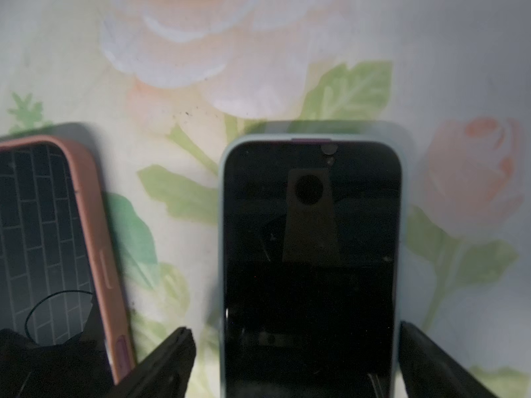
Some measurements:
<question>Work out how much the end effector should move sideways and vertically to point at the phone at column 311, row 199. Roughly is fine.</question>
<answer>9 millimetres right / 48 millimetres up</answer>
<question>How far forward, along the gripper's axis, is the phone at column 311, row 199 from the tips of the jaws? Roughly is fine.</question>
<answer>Around 22 millimetres</answer>
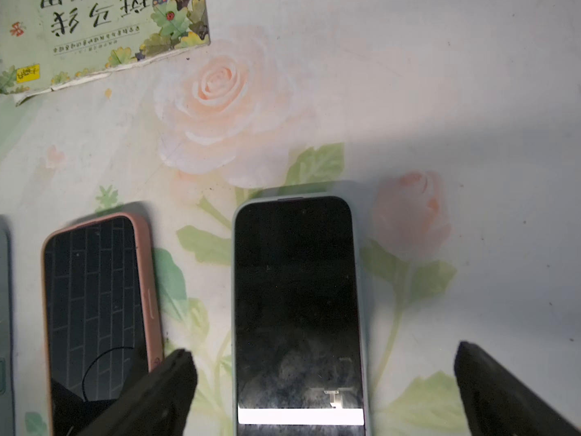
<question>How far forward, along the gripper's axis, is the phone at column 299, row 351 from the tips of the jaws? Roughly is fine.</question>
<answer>Around 38 millimetres</answer>
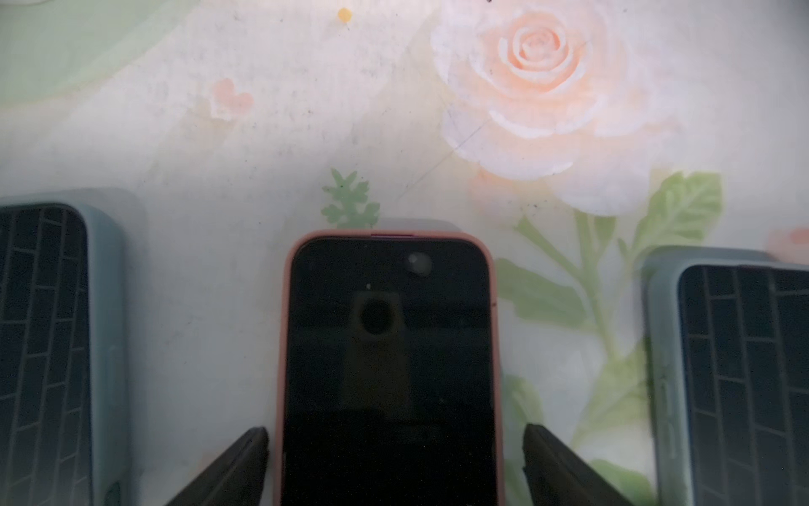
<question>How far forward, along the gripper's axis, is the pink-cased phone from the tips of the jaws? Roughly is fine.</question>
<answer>Around 31 millimetres</answer>
